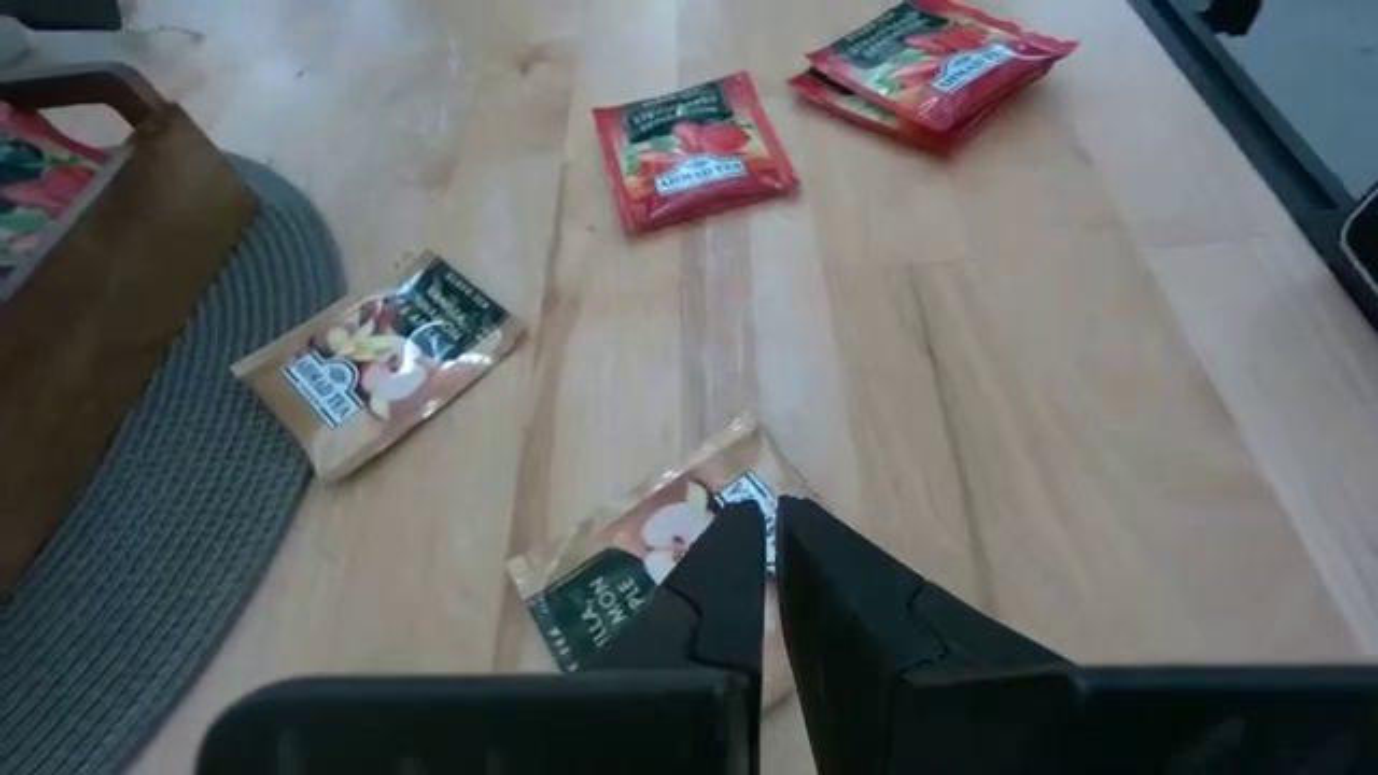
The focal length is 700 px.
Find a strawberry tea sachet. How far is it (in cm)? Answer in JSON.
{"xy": [696, 162], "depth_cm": 25.2}
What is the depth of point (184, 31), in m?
0.410
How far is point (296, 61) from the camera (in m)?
0.365
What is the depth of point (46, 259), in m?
0.209
